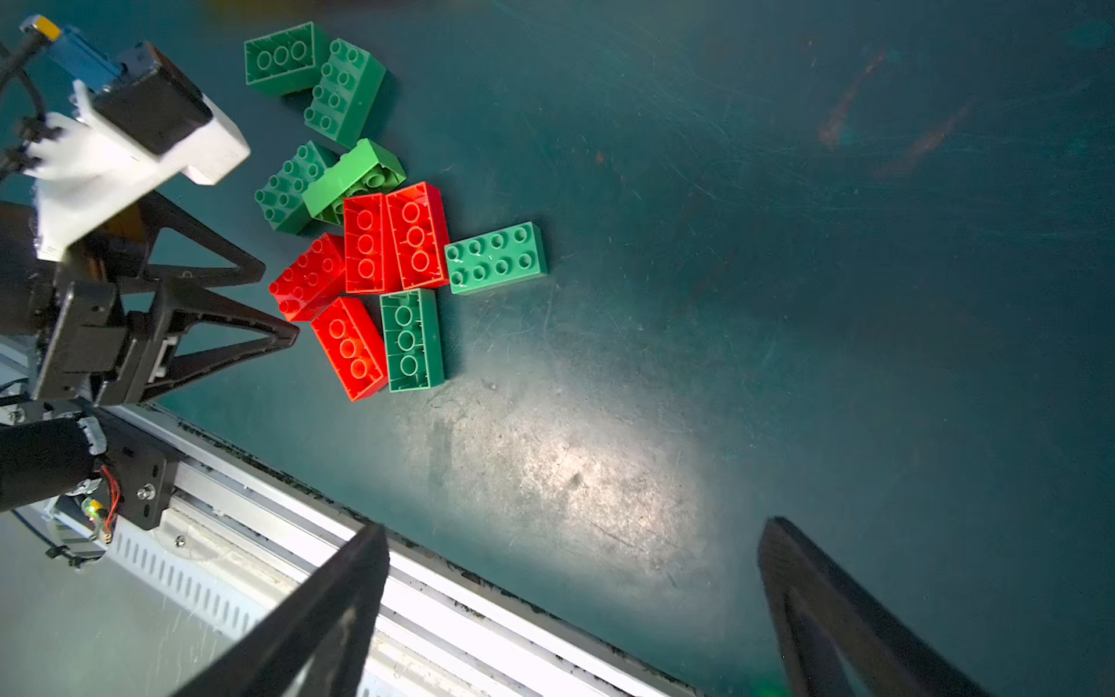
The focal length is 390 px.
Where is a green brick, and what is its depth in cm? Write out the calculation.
Pixel: (408, 308)
Endpoints: (386, 342), (439, 337)
Span in the image = √((439 - 386)² + (342 - 337)²) = 53 px
True span ≈ 3.8 cm
Distance = focal length × true span / span in the image = 390 × 3.8 / 53 = 28.0 cm
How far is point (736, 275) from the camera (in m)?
0.237
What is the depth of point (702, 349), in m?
0.242
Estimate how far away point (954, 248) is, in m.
0.212
